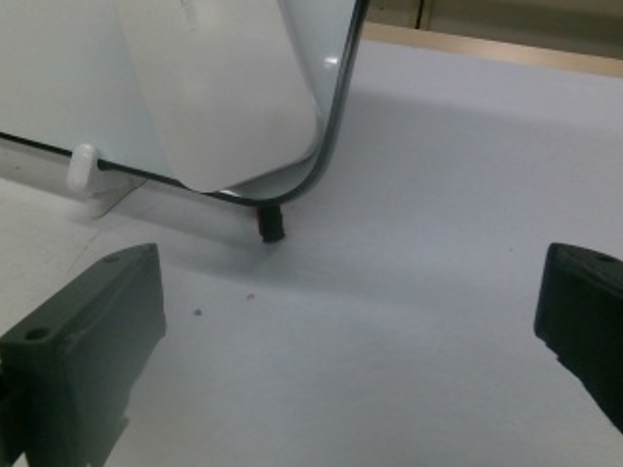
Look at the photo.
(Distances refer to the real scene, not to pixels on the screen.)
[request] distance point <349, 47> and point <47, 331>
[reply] 142 mm.
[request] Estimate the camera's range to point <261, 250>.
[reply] 194 mm.
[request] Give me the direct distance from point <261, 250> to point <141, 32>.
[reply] 99 mm.
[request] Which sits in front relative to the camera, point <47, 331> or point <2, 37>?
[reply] Point <47, 331>.
